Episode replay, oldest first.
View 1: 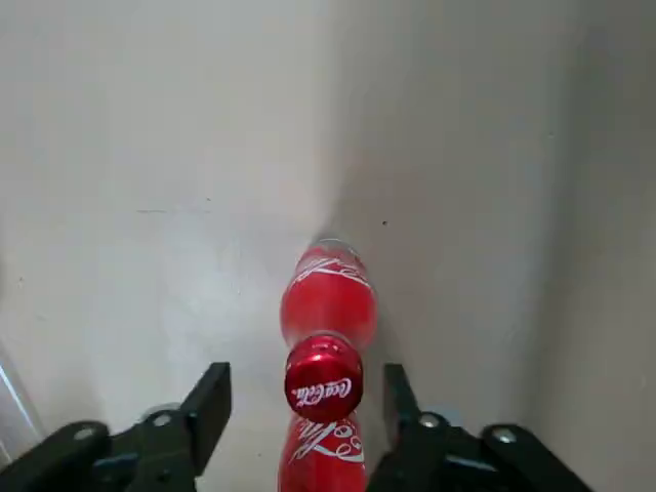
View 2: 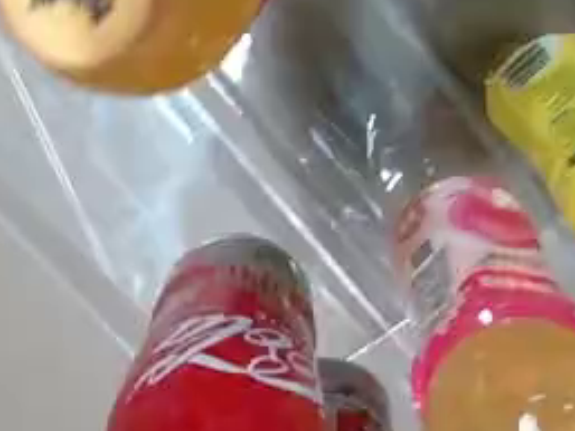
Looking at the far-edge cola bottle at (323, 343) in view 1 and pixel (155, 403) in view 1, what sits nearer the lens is the far-edge cola bottle at (323, 343) in view 1.
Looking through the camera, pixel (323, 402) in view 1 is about 134 millimeters away.
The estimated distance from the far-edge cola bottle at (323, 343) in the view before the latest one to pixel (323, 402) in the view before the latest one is 19 millimeters.
